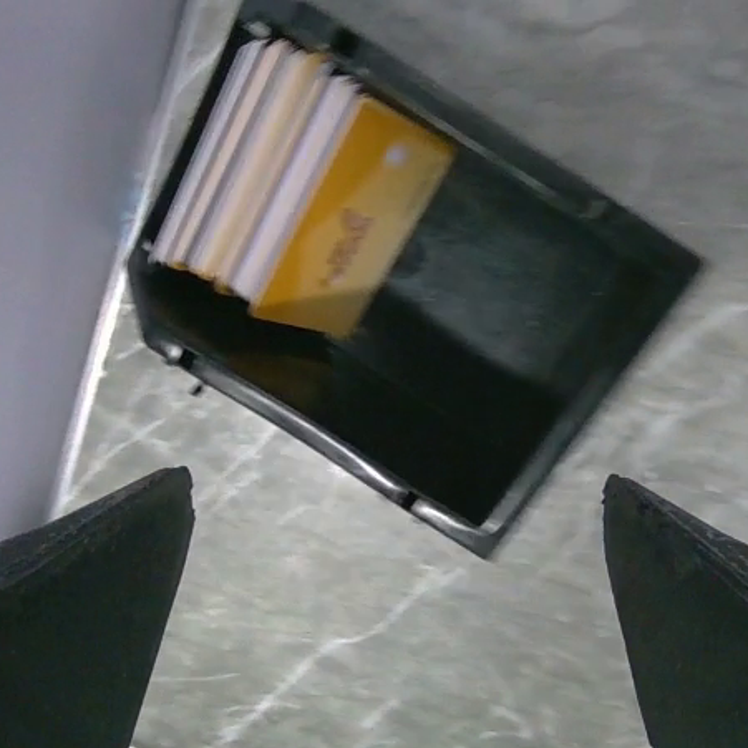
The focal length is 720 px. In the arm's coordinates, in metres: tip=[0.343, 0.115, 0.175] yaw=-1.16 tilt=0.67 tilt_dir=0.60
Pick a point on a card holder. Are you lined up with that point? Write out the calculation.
Card holder: pixel (443, 402)
Going straight down, the gripper lands at: (466, 358)
Offset right in the picture: about -0.010 m
Offset up in the picture: about -0.020 m
Picture right, in the arm's axes = (cos(yaw), sin(yaw)) = (cos(-1.16), sin(-1.16)) = (0.399, -0.917)
Picture up, in the arm's axes = (-sin(yaw), cos(yaw)) = (0.917, 0.399)
Move = offset right * picture right + offset up * picture up = -0.010 * (0.399, -0.917) + (-0.020) * (0.917, 0.399) = (-0.022, 0.001) m
Target = tip + move = (0.343, 0.115) + (-0.022, 0.001) = (0.321, 0.116) m
Distance to move = sqrt((-0.022)^2 + 0.001^2) = 0.022 m
Lined up (within 0.02 m)? 0.022 >= 0.02, so no
